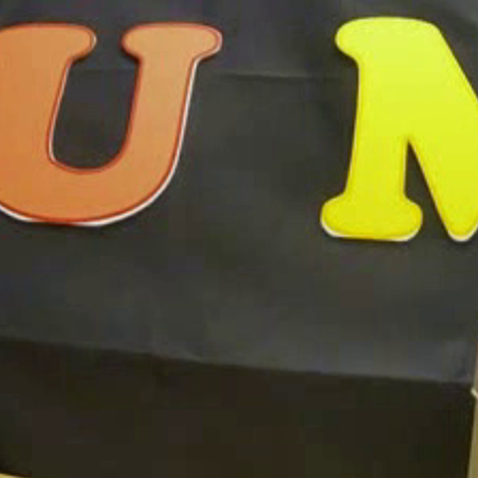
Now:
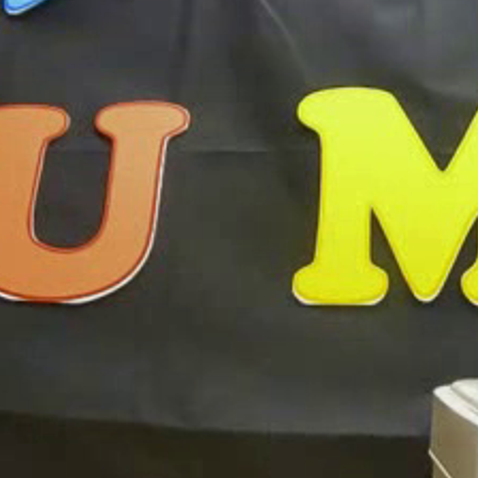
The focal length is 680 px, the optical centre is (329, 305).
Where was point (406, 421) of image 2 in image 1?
[434, 364]
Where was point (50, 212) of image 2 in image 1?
[70, 131]
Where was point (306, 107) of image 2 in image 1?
[345, 35]
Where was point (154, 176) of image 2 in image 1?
[182, 97]
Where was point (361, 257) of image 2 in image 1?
[395, 190]
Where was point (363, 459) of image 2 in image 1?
[387, 403]
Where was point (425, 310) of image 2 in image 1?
[460, 249]
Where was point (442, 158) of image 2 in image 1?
out of view
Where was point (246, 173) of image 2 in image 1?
[279, 100]
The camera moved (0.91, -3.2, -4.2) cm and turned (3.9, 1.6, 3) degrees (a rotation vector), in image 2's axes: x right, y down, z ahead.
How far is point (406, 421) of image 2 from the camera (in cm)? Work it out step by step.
In image 1: (434, 364)
Lens distortion: too large to triangulate
Estimated depth ≈ 79.1 cm
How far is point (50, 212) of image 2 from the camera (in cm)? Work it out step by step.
In image 1: (70, 131)
Lens distortion: too large to triangulate
Estimated depth ≈ 81.1 cm
